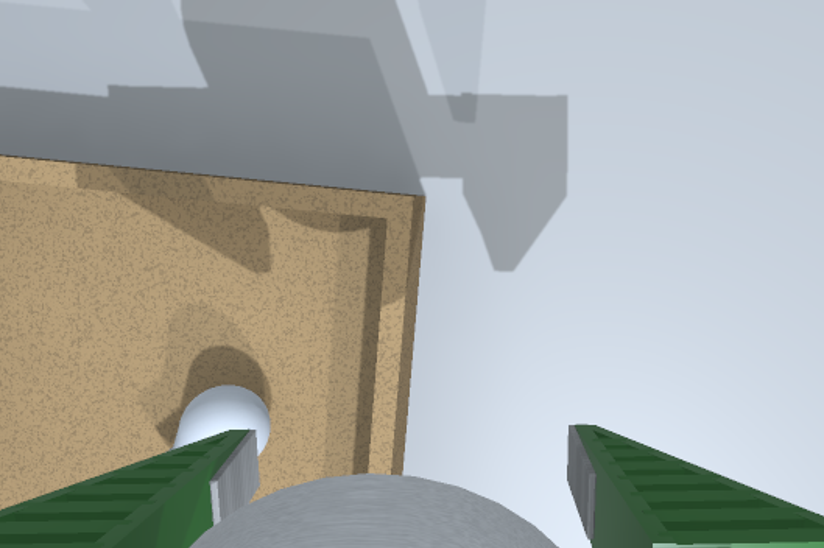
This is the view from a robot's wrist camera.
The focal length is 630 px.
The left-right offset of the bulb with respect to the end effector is 5.7 cm left.
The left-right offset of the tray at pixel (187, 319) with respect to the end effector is 7.5 cm left.
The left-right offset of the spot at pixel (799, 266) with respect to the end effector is 11.6 cm right.
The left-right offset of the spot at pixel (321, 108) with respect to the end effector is 3.1 cm left.
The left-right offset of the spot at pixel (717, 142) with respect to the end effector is 8.9 cm right.
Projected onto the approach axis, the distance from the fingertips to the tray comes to 6.7 cm.
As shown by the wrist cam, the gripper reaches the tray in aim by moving up.
